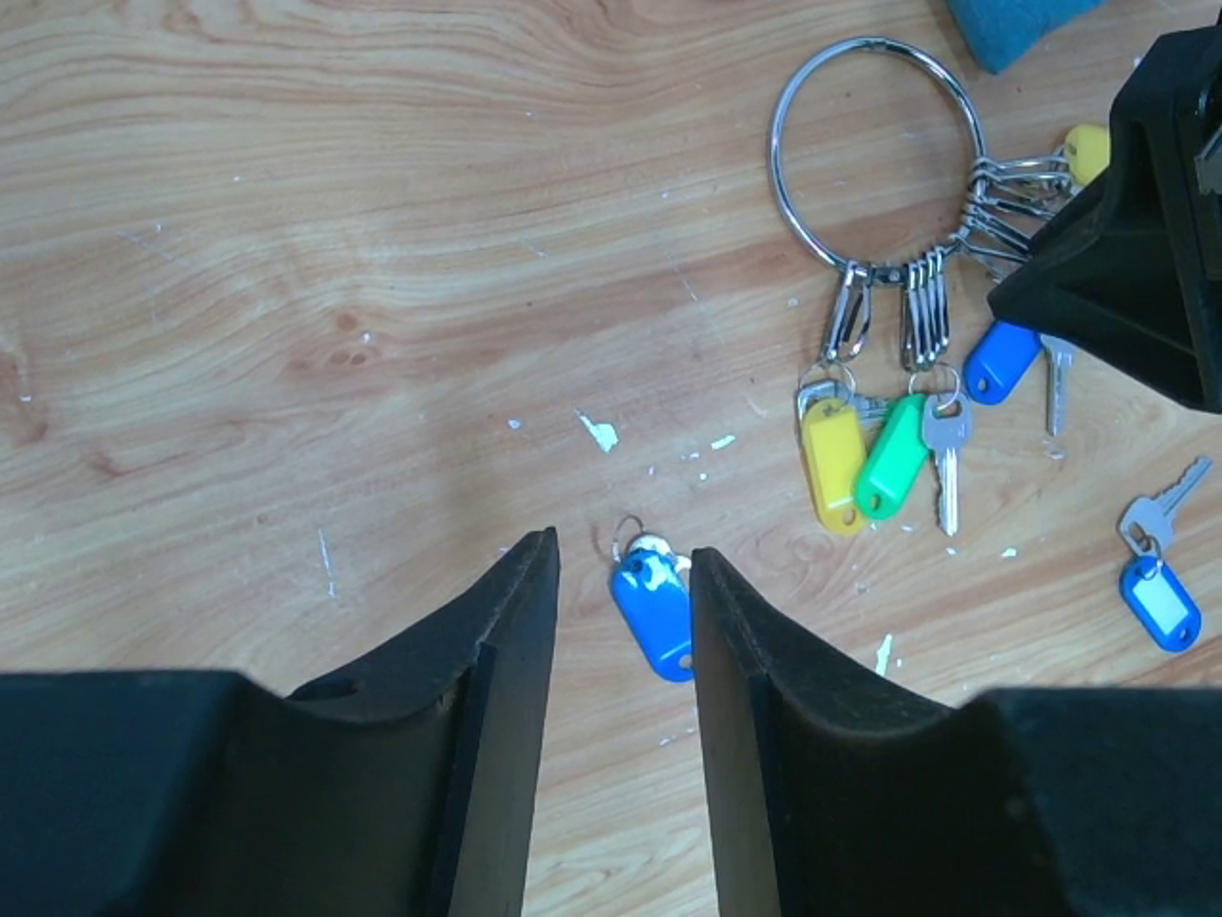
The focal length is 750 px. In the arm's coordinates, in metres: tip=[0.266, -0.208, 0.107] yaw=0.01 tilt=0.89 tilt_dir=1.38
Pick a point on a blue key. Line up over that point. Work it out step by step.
Blue key: at (646, 583)
Going straight down, the gripper lands at: (553, 519)
Offset right in the picture ~ 0.030 m
Offset up in the picture ~ -0.020 m
Picture right, in the arm's axes = (cos(yaw), sin(yaw)) = (cos(0.01), sin(0.01)) = (1.000, 0.010)
Picture up, in the arm's axes = (-sin(yaw), cos(yaw)) = (-0.010, 1.000)
Move = offset right * picture right + offset up * picture up = 0.030 * (1.000, 0.010) + (-0.020) * (-0.010, 1.000) = (0.030, -0.020) m
Target = tip + move = (0.266, -0.208) + (0.030, -0.020) = (0.296, -0.228) m
Length of the move = sqrt(0.030**2 + (-0.020)**2) = 0.036 m
Lined up before the move (within 0.02 m)? 0.036 >= 0.02, so no
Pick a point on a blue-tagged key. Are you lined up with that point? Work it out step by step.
Blue-tagged key: at (1007, 348)
Going straight down, the gripper lands at: (553, 519)
Offset right in the picture ~ 0.166 m
Offset up in the picture ~ 0.064 m
Picture right, in the arm's axes = (cos(yaw), sin(yaw)) = (cos(0.01), sin(0.01)) = (1.000, 0.010)
Picture up, in the arm's axes = (-sin(yaw), cos(yaw)) = (-0.010, 1.000)
Move = offset right * picture right + offset up * picture up = 0.166 * (1.000, 0.010) + 0.064 * (-0.010, 1.000) = (0.165, 0.066) m
Target = tip + move = (0.266, -0.208) + (0.165, 0.066) = (0.431, -0.142) m
Length of the move = sqrt(0.165**2 + 0.066**2) = 0.178 m
Lined up (within 0.02 m)? 0.178 >= 0.02, so no
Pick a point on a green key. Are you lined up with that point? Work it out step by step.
Green key: at (898, 459)
Going straight down, the gripper lands at: (553, 519)
Offset right in the picture ~ 0.121 m
Offset up in the picture ~ 0.023 m
Picture right, in the arm's axes = (cos(yaw), sin(yaw)) = (cos(0.01), sin(0.01)) = (1.000, 0.010)
Picture up, in the arm's axes = (-sin(yaw), cos(yaw)) = (-0.010, 1.000)
Move = offset right * picture right + offset up * picture up = 0.121 * (1.000, 0.010) + 0.023 * (-0.010, 1.000) = (0.121, 0.024) m
Target = tip + move = (0.266, -0.208) + (0.121, 0.024) = (0.387, -0.184) m
Length of the move = sqrt(0.121**2 + 0.024**2) = 0.123 m
Lined up (within 0.02 m)? 0.123 >= 0.02, so no
